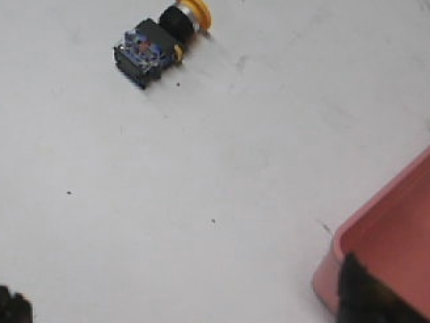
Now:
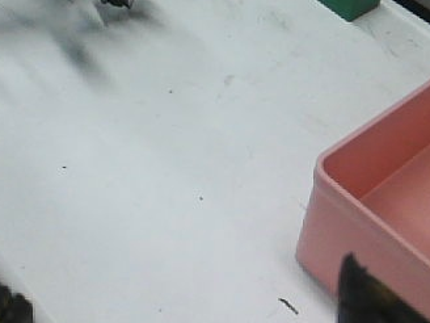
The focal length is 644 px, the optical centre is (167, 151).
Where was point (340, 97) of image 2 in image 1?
[367, 76]
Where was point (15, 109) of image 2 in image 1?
[11, 123]
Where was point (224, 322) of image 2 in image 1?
out of view
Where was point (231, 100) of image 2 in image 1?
[245, 89]
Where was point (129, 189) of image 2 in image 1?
[138, 214]
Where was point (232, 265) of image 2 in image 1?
[247, 298]
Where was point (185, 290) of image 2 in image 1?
out of view
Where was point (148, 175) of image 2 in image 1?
[158, 194]
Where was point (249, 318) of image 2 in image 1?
out of view
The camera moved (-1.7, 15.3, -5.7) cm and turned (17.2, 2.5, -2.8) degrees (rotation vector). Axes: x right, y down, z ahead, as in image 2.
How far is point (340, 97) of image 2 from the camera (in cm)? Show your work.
Same point in image 1: (367, 76)
Lens distortion: small
With the camera's turn undone = (367, 76) rotated by (-17.2, -2.5, 2.8) degrees = (337, 280)
Disparity in y = 280 - 97 = 183 px
Pixels from centre = 280 - 151 = 129 px
Depth = (focal length * move down - pixels from centre * move ahead) / disparity = (644 * 15.3 - 129 * (-5.7)) / 183 = (9853.2 - (-735.3)) / 183 = 10588.5 / 183 = 57.9 cm
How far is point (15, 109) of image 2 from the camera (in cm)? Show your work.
Same point in image 1: (11, 123)
Lens distortion: small
With the camera's turn undone = (11, 123) rotated by (-17.2, -2.5, 2.8) degrees = (-28, 312)
Disparity in y = 312 - 109 = 203 px
Pixels from centre = 312 - 151 = 161 px
Depth = (focal length * move down - pixels from centre * move ahead) / disparity = (644 * 15.3 - 161 * (-5.7)) / 203 = (9853.2 - (-917.7)) / 203 = 10770.9 / 203 = 53.1 cm
